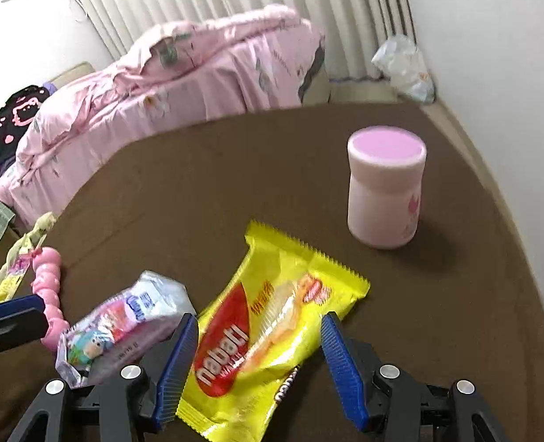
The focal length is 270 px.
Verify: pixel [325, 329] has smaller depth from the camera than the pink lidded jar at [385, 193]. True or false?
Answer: True
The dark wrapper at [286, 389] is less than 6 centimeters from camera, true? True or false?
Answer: False
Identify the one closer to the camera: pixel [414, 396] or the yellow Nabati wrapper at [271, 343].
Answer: Pixel [414, 396]
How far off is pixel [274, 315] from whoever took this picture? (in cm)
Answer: Approx. 14.1 centimeters
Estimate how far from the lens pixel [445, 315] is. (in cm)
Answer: Approx. 12.9 centimeters
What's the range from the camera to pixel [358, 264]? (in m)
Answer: Approx. 0.171 meters
